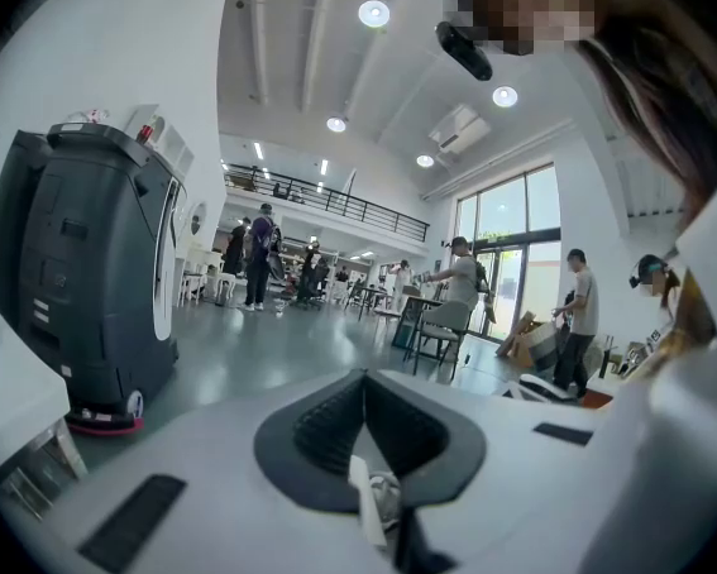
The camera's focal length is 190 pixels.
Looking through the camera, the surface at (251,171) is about 5018 mm away.
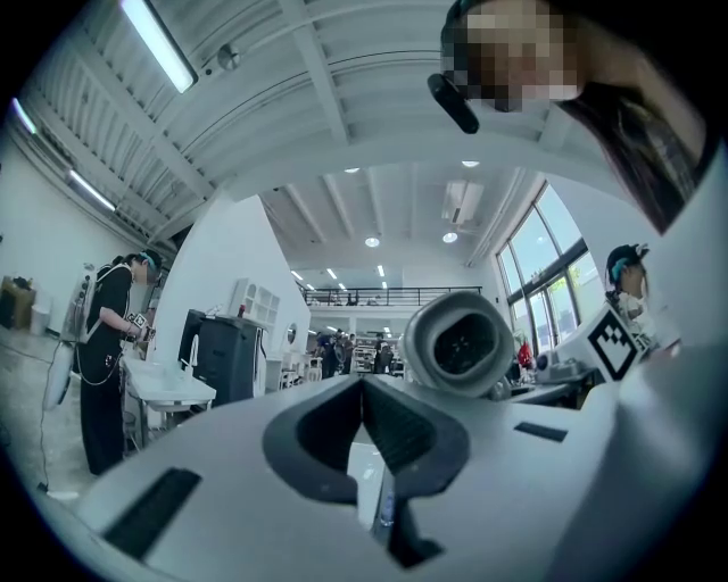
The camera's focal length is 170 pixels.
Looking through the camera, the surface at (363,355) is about 6253 mm away.
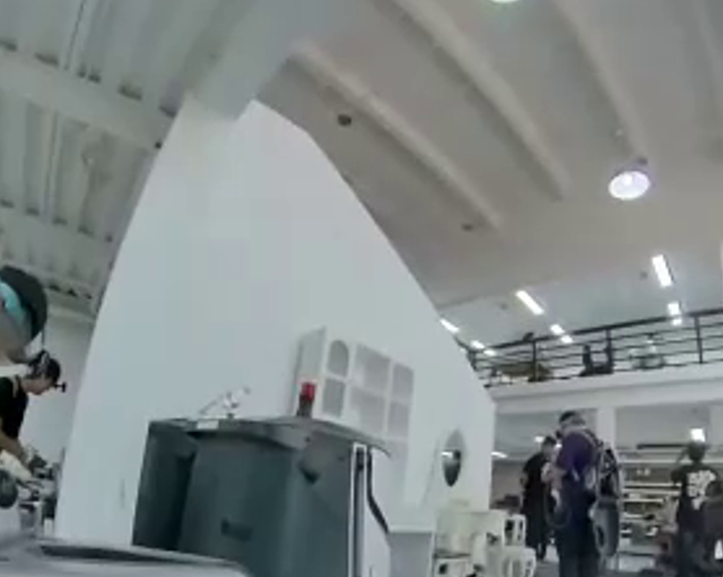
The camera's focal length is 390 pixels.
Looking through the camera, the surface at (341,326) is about 2954 mm away.
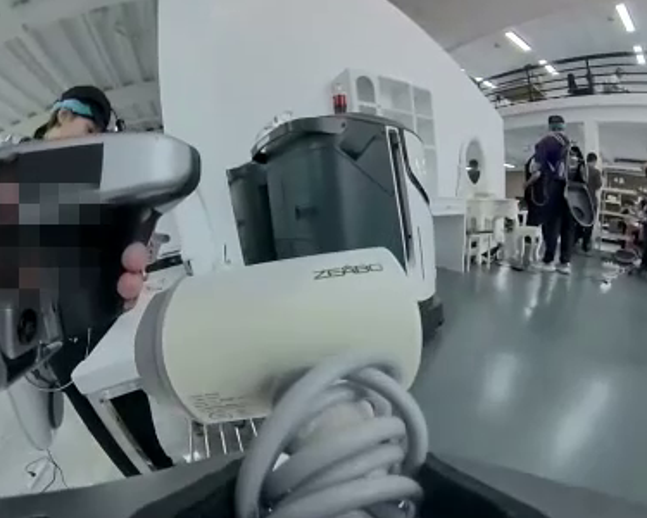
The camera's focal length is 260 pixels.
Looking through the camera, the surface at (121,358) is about 451 mm away.
